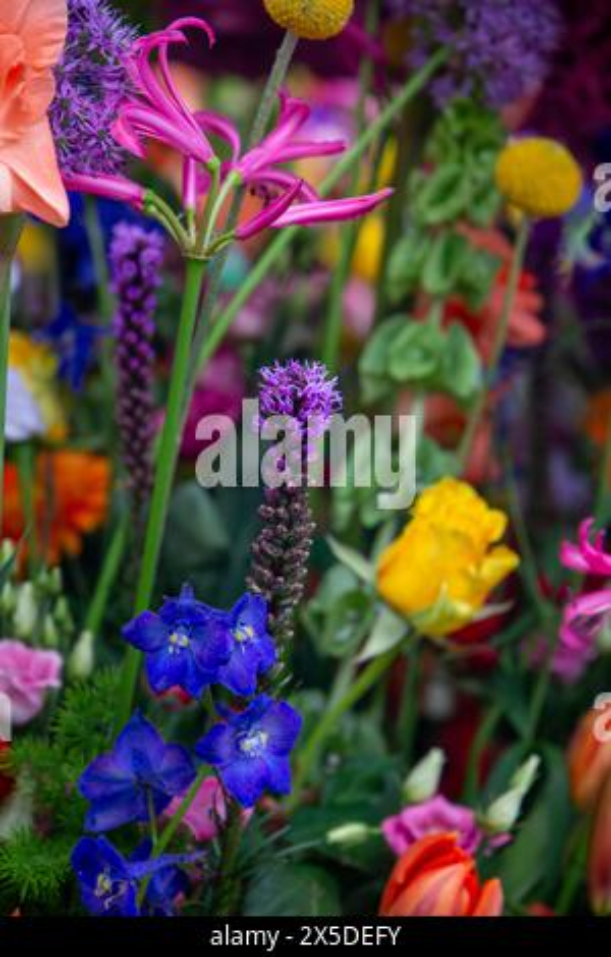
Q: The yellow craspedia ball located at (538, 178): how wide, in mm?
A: It measures about 32 mm.
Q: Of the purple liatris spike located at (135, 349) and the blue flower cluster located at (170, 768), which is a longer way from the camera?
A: The purple liatris spike is the farther one.
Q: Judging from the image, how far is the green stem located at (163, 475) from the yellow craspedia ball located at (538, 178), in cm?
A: Around 24.6 cm, point to point.
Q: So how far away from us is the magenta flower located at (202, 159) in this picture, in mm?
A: Depth: 774 mm.
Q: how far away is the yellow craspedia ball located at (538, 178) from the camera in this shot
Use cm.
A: The camera is 96.0 cm from the yellow craspedia ball located at (538, 178).
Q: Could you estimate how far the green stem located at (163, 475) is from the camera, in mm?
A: 805 mm from the camera.
